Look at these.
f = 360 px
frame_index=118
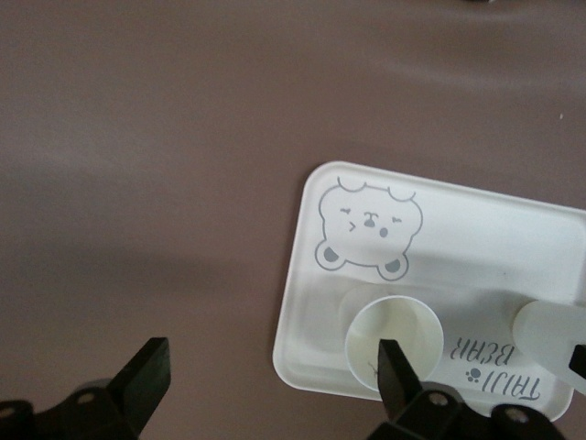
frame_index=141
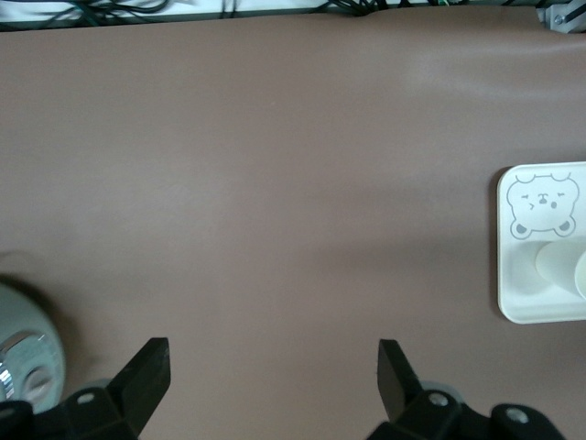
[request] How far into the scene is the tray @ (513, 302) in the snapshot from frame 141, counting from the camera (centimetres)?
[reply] 50.0 cm.
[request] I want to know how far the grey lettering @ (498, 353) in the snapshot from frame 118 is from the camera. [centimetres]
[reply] 35.9 cm.
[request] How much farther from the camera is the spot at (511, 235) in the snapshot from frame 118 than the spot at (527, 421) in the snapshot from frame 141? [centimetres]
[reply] 25.8 cm.
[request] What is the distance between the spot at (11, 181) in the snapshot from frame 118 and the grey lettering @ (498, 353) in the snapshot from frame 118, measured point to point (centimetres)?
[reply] 50.1 cm.
